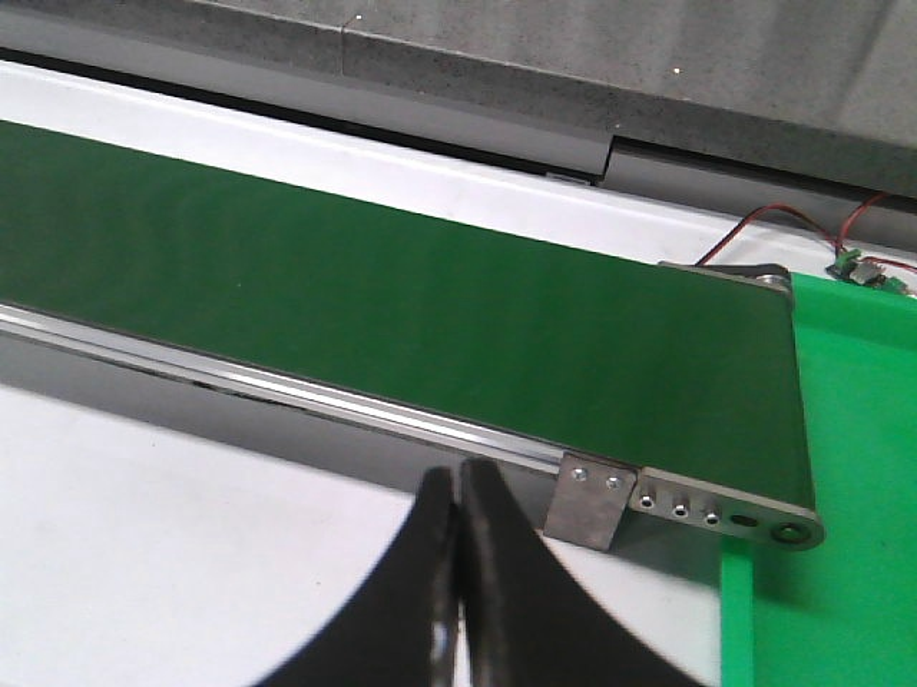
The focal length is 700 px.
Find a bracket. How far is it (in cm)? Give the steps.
Position in the image: (591, 504)
Edge pixels: (554, 493), (623, 511)
Span in pixels = √((623 − 554)² + (511 − 493)²) = 71 px
Real span ≈ 3.3 cm
Distance from the camera = focal length × real span / span in pixels = 700 × 3.3 / 71 = 32.5 cm
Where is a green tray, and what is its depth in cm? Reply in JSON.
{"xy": [846, 474], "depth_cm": 39.8}
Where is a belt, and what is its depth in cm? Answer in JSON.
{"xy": [360, 301], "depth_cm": 37.1}
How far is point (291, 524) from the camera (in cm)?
35.4
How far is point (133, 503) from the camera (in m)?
0.355
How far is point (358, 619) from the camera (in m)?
0.072
